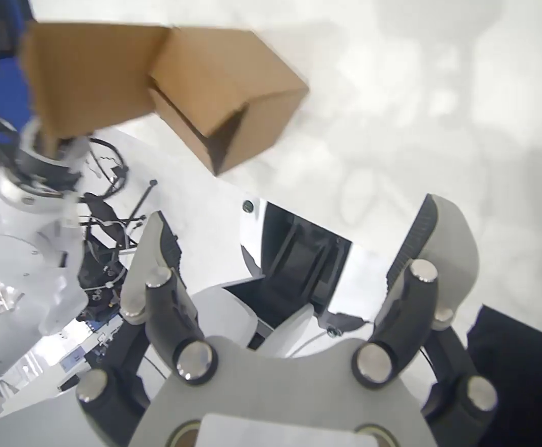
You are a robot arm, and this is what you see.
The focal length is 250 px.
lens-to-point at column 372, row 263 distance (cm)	68.0
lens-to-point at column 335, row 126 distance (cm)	20.2
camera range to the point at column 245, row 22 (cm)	19.3
